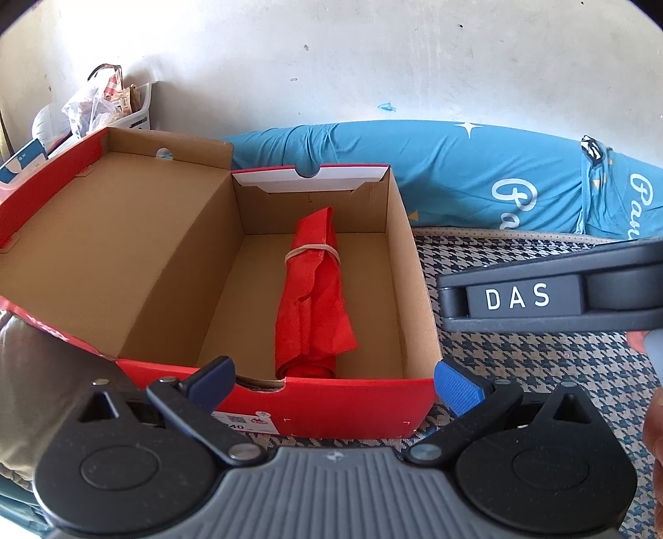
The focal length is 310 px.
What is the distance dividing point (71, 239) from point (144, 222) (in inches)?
3.75

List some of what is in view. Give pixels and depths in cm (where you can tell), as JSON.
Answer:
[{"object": "open red cardboard box", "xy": [332, 404], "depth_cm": 21.2}, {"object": "rubber band", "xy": [315, 246]}, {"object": "red shopping bag", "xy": [313, 299], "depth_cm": 32.8}, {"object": "box lid", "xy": [112, 249], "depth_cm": 26.5}]

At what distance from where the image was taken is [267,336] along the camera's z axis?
36.2cm

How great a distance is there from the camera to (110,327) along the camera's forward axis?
21.1 cm

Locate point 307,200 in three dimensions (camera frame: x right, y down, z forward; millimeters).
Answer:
(-41, -134, 456)

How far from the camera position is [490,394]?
91 mm

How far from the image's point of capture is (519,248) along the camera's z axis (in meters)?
0.447

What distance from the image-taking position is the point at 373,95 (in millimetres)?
461

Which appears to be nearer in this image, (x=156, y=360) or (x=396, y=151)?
(x=156, y=360)

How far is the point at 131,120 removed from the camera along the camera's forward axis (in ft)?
1.407

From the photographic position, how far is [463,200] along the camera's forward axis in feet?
1.492

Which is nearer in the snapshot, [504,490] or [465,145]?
[504,490]

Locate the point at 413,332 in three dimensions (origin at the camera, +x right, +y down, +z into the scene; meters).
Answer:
(0.073, 0.040, 0.280)

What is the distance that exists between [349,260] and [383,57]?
354 millimetres

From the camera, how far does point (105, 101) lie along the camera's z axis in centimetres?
36.6

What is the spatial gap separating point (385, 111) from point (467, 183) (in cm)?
19.2

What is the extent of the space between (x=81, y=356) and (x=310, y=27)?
56.5 centimetres

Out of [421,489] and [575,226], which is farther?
[575,226]
